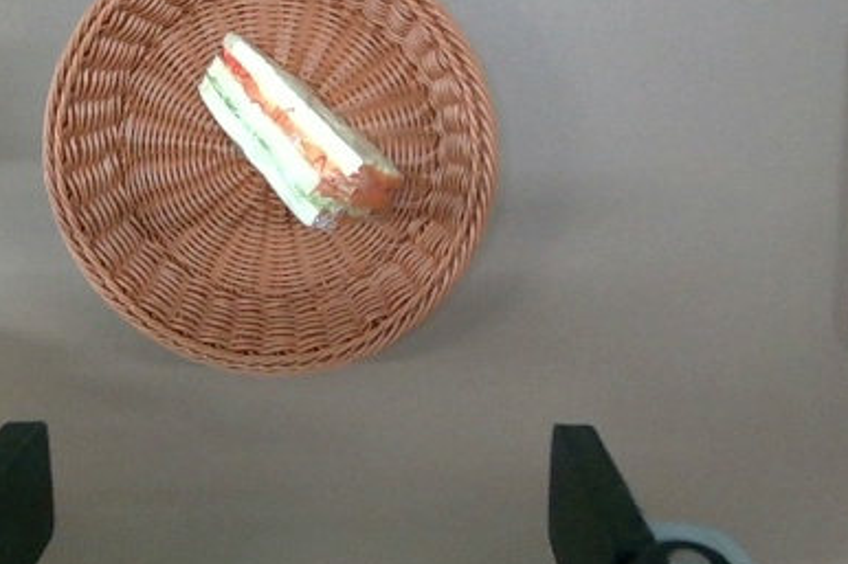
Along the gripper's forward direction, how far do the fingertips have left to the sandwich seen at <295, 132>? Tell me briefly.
34.0 centimetres ahead.
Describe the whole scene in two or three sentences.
A round reddish-brown wicker basket sits on a plain grey surface, with a wedge-shaped sandwich lying inside it. Two dark gripper fingers show at the bottom of the view, and part of a pale bluish rounded object is visible near the right-hand finger.
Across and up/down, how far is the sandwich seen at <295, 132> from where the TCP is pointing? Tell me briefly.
Translate 3.0 centimetres left and 1.5 centimetres up.
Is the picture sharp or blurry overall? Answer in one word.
Blurry
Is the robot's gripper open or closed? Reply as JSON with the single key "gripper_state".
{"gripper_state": "open"}
